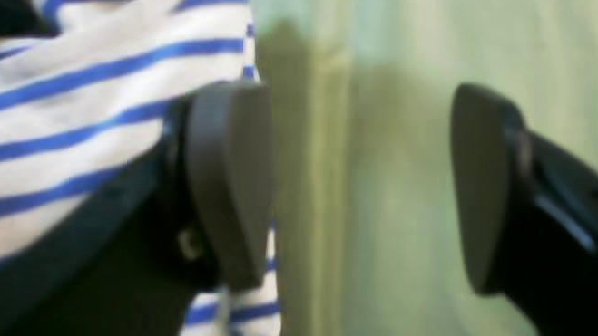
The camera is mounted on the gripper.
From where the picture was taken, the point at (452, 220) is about 0.208 m away.
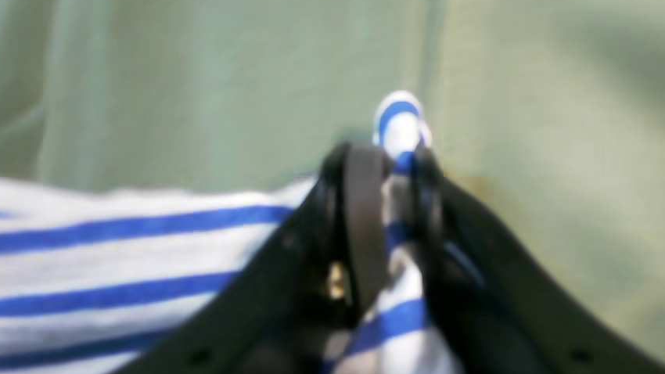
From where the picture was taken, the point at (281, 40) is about 0.148 m away.
